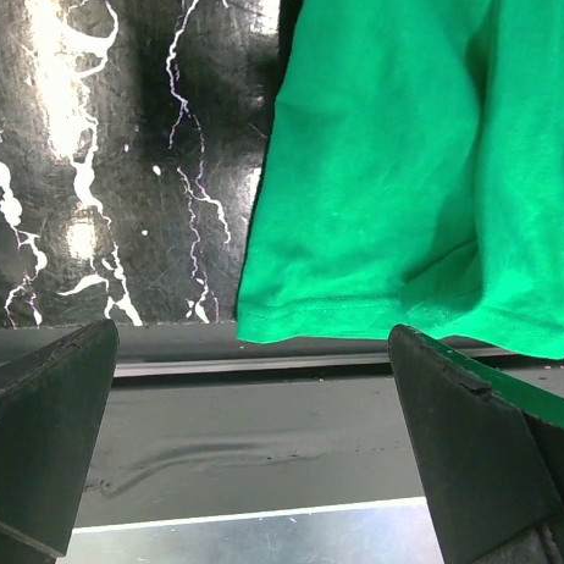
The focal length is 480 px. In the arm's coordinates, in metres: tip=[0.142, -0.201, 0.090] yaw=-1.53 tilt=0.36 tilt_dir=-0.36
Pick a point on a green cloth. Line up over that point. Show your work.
Green cloth: pixel (457, 164)
Going straight down, the gripper lands at: (229, 226)
Error right in the picture ≈ 0.092 m
Error up in the picture ≈ 0.034 m
Picture right, in the arm's axes = (cos(yaw), sin(yaw)) = (cos(-1.53), sin(-1.53)) = (0.041, -0.999)
Picture up, in the arm's axes = (-sin(yaw), cos(yaw)) = (0.999, 0.041)
Move = error right × picture right + error up × picture up = 0.092 × (0.041, -0.999) + 0.034 × (0.999, 0.041) = (0.038, -0.091) m
New position = tip + move = (0.142, -0.201) + (0.038, -0.091) = (0.180, -0.292) m
Distance to move = √(0.038² + (-0.091)²) = 0.099 m
Lined up before the move (within 0.02 m)? 0.099 ≥ 0.02, so no
